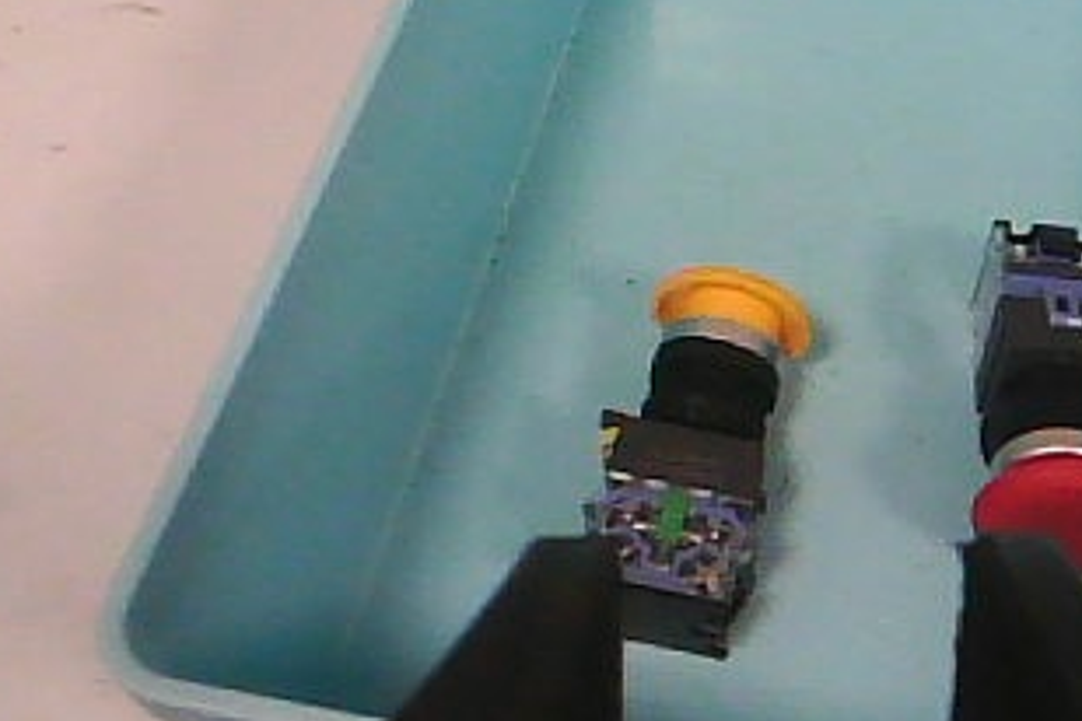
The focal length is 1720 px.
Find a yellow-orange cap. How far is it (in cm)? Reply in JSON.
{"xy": [712, 288], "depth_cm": 38.8}
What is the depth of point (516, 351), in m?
0.412
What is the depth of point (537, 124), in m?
0.453
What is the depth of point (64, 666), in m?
0.363
